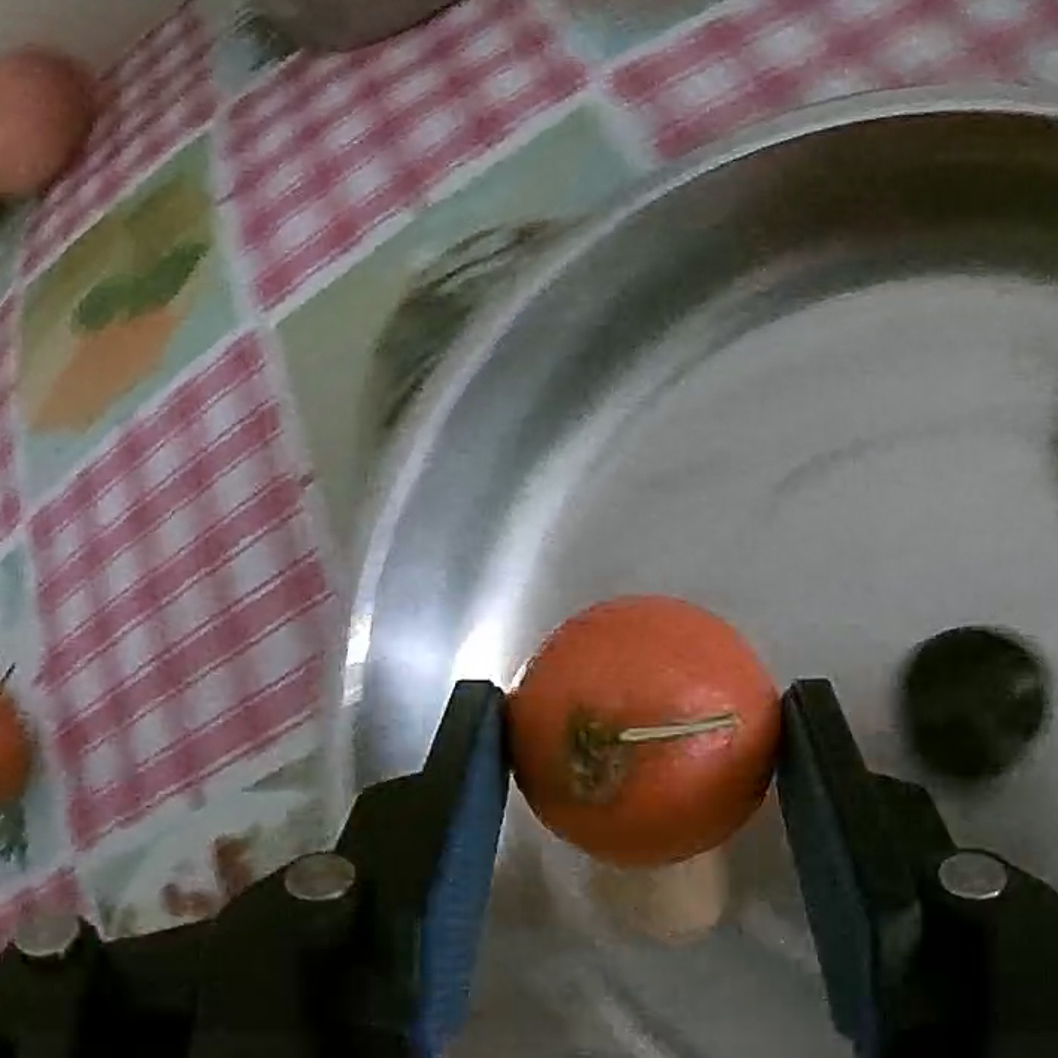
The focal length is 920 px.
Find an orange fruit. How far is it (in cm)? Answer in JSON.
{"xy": [640, 721], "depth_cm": 10.6}
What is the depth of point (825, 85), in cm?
21.6
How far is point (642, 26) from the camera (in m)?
0.246
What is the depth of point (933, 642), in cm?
15.2
